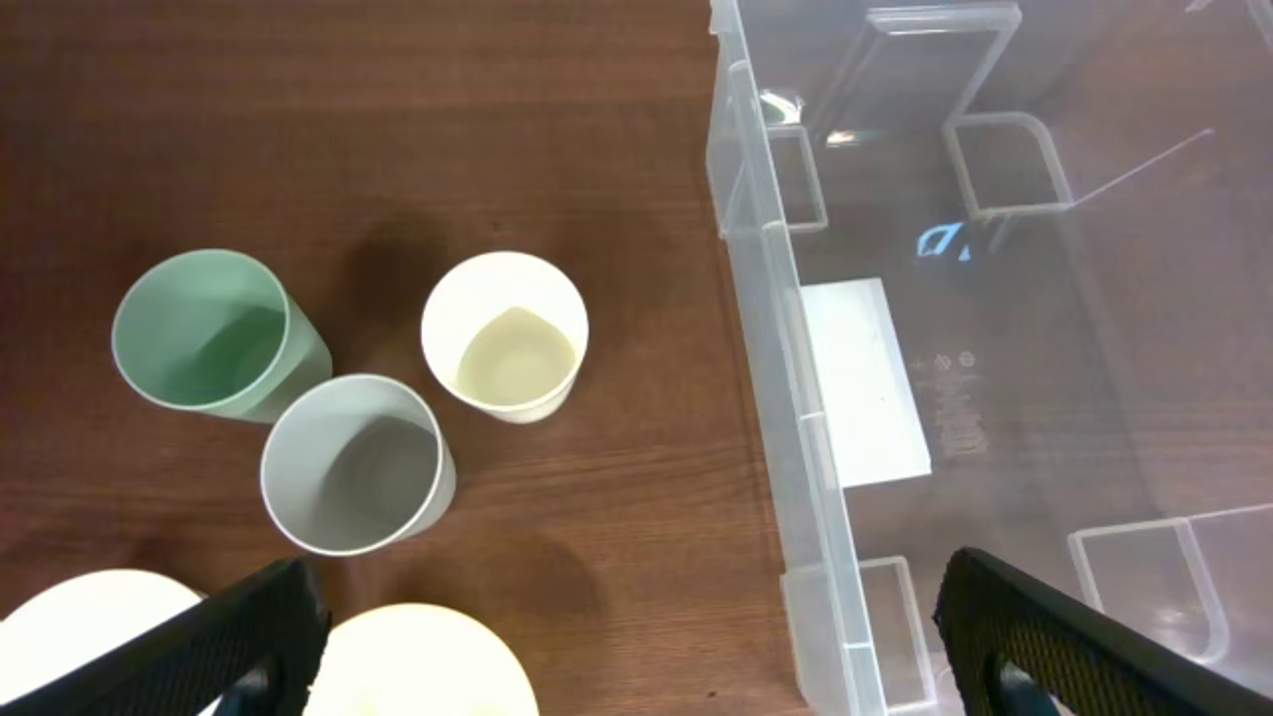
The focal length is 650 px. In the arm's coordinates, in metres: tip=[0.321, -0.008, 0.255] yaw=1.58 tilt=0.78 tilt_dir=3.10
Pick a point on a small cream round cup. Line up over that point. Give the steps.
Small cream round cup: at (355, 460)
Where the gripper would land: (611, 580)
Offset right in the picture ≈ -0.138 m
Offset up in the picture ≈ 0.059 m
Picture right, in the arm's axes = (cos(yaw), sin(yaw)) = (cos(1.58), sin(1.58)) = (-0.009, 1.000)
Picture up, in the arm's axes = (-sin(yaw), cos(yaw)) = (-1.000, -0.009)
Move = offset right × picture right + offset up × picture up = -0.138 × (-0.009, 1.000) + 0.059 × (-1.000, -0.009) = (-0.058, -0.139) m
New position = tip + move = (0.321, -0.008) + (-0.058, -0.139) = (0.263, -0.147) m
Distance to move = √((-0.058)² + (-0.139)²) = 0.151 m
Lined up before moving (within 0.02 m)? 0.151 ≥ 0.02, so no
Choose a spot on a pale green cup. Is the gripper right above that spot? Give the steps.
Pale green cup: at (219, 349)
Where the gripper would land: (611, 580)
Offset right in the picture ≈ -0.216 m
Offset up in the picture ≈ 0.116 m
Picture right, in the arm's axes = (cos(yaw), sin(yaw)) = (cos(1.58), sin(1.58)) = (-0.009, 1.000)
Picture up, in the arm's axes = (-sin(yaw), cos(yaw)) = (-1.000, -0.009)
Move = offset right × picture right + offset up × picture up = -0.216 × (-0.009, 1.000) + 0.116 × (-1.000, -0.009) = (-0.114, -0.217) m
New position = tip + move = (0.321, -0.008) + (-0.114, -0.217) = (0.207, -0.225) m
Distance to move = √((-0.114)² + (-0.217)²) = 0.245 m
Lined up (within 0.02 m)? 0.245 ≥ 0.02, so no
